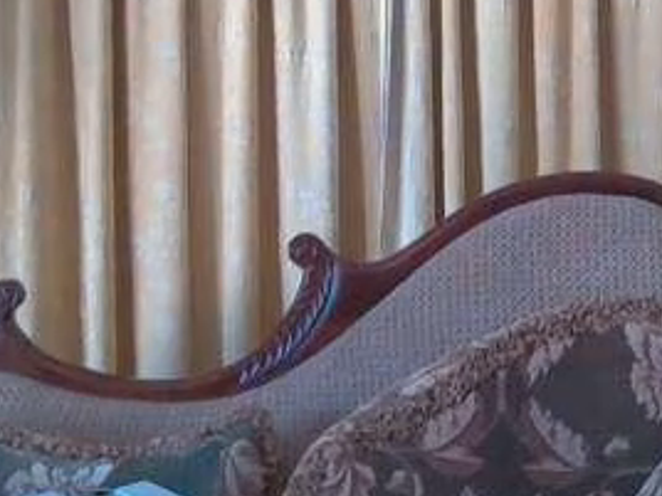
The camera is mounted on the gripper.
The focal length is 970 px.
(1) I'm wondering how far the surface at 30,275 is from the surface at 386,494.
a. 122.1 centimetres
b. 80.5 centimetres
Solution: a. 122.1 centimetres
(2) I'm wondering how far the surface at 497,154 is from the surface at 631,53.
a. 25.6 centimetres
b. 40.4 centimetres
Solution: b. 40.4 centimetres
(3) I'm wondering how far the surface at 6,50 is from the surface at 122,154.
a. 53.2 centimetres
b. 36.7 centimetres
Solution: b. 36.7 centimetres
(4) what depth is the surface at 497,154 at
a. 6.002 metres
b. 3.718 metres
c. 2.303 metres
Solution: c. 2.303 metres
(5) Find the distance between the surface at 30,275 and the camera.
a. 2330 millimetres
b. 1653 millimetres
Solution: a. 2330 millimetres
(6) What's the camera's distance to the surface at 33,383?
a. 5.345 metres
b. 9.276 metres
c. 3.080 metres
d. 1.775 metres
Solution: d. 1.775 metres
